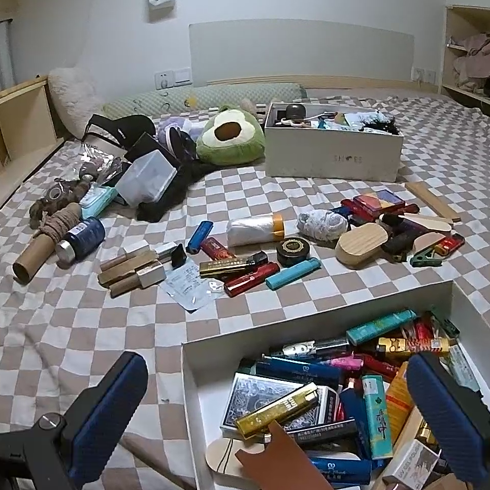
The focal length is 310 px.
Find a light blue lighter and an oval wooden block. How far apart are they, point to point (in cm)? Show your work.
Light blue lighter: pixel (292, 273), depth ≈ 42.2 cm
Oval wooden block: pixel (361, 246), depth ≈ 43.8 cm
Gap in the image plane ≈ 10.8 cm
Depth gap = 43.8 - 42.2 = 1.6 cm
Total distance = sqrt(gap in the image plane^2 + depth gap^2) = sqrt(10.8^2 + 1.6^2) = 10.9 cm
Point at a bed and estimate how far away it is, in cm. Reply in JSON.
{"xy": [24, 349], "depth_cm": 29.5}
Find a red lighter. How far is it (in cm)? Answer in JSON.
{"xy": [251, 281], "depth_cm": 41.8}
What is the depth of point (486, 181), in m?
0.674
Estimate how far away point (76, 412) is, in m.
0.072
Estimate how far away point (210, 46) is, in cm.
114.0
